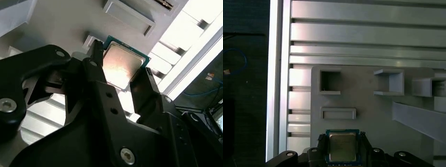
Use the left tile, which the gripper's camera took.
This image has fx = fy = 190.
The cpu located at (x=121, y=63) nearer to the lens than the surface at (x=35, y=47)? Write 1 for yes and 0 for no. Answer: 1
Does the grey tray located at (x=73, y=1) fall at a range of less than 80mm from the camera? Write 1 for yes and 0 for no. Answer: 0
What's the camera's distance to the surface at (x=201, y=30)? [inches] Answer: 8.7
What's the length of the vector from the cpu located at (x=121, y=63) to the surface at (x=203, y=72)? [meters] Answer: 1.215
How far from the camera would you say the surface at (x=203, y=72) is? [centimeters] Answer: 121.4
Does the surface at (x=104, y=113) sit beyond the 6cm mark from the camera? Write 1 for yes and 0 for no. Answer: 1
